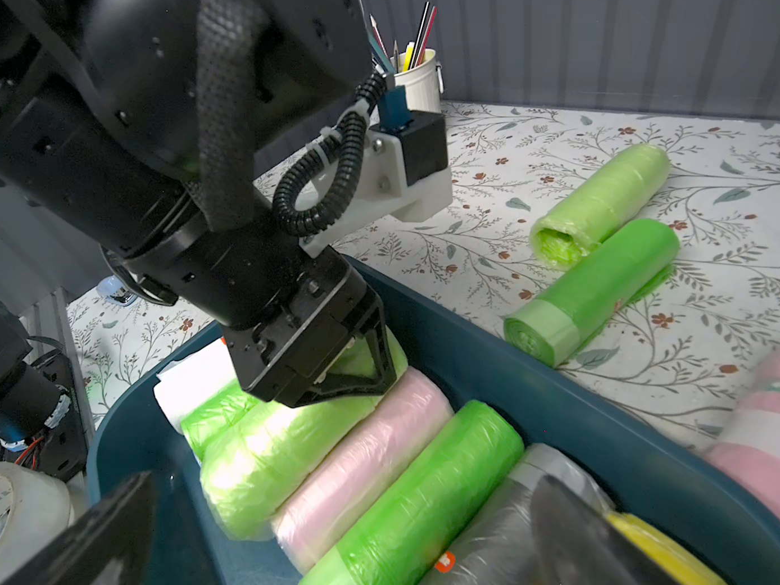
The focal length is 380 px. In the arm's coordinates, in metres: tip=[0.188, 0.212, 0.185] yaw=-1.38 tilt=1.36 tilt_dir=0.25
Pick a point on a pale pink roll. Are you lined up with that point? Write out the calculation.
Pale pink roll: pixel (366, 465)
Where the gripper would land if it went straight down: below the image
Offset right in the image: about -0.023 m
Offset up in the image: about 0.071 m
Image right, in the arm's axes = (cos(yaw), sin(yaw)) = (cos(-1.38), sin(-1.38)) = (0.190, -0.982)
Image up, in the arm's axes = (-sin(yaw), cos(yaw)) = (0.982, 0.190)
Move = offset right * image right + offset up * image up = -0.023 * (0.190, -0.982) + 0.071 * (0.982, 0.190) = (0.065, 0.036) m
Goal = tip + move = (0.188, 0.212) + (0.065, 0.036) = (0.253, 0.248) m
Length of the move = sqrt(0.065^2 + 0.036^2) = 0.074 m
Lined up (within 0.02 m)? 0.074 >= 0.02, so no
